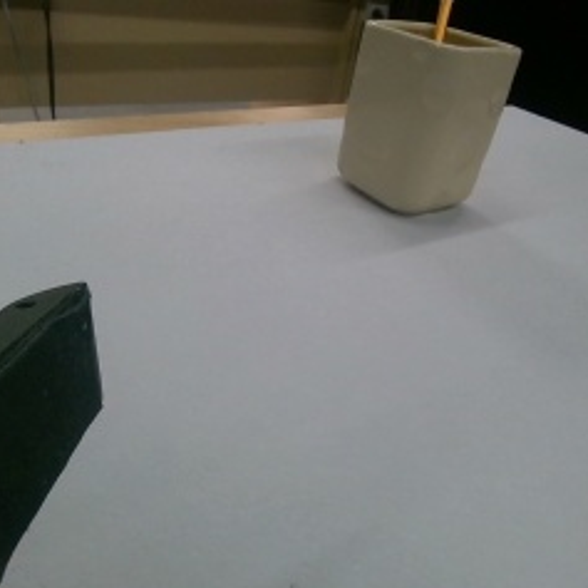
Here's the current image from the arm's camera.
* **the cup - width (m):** 0.094
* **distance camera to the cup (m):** 0.321
